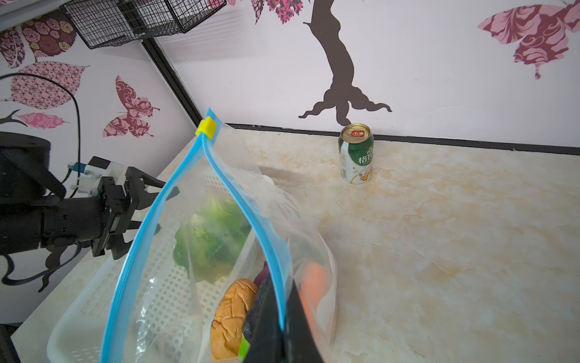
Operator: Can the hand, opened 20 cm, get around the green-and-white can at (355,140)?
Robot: yes
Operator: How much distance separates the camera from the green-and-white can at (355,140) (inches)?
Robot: approx. 14.8 in
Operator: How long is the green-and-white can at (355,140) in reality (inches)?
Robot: approx. 4.6 in
